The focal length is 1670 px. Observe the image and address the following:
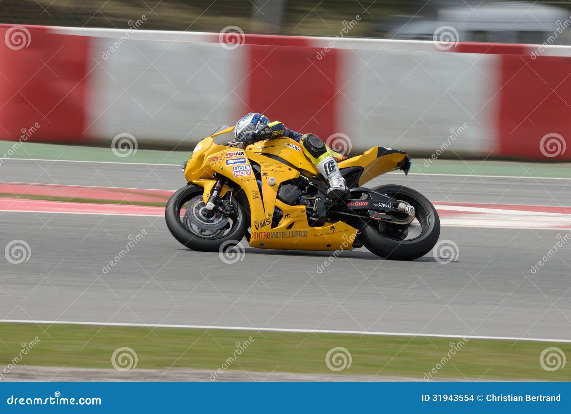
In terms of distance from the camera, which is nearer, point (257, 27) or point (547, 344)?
point (547, 344)

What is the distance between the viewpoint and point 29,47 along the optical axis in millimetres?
28219

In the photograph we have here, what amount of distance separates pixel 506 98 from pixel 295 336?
18.1m

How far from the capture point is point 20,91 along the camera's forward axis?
28203mm

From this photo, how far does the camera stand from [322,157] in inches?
617

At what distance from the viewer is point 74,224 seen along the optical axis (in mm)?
18906

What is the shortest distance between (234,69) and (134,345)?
722 inches

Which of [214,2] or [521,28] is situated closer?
[521,28]

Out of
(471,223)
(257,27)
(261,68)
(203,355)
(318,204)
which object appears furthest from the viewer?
(257,27)

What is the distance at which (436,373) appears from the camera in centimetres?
1007

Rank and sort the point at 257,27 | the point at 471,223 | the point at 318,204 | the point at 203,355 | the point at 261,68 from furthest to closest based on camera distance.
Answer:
the point at 257,27
the point at 261,68
the point at 471,223
the point at 318,204
the point at 203,355

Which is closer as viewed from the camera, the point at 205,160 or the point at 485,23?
the point at 205,160

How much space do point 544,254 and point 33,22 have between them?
30.5 meters

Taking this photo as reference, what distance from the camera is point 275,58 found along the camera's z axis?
28812 millimetres

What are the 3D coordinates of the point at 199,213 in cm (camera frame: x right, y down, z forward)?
(-81, 6, 1577)

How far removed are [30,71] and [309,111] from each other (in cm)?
480

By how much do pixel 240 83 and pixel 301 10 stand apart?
2364cm

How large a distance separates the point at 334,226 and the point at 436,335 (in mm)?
4266

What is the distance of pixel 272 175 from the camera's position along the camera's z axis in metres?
15.8

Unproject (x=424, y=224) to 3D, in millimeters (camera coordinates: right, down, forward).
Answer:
(1317, 170, 15820)

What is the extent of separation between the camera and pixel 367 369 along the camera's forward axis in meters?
10.2

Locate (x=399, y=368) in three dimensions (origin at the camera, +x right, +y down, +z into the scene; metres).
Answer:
(0.70, 1.00, 10.23)

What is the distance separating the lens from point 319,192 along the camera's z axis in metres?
15.9
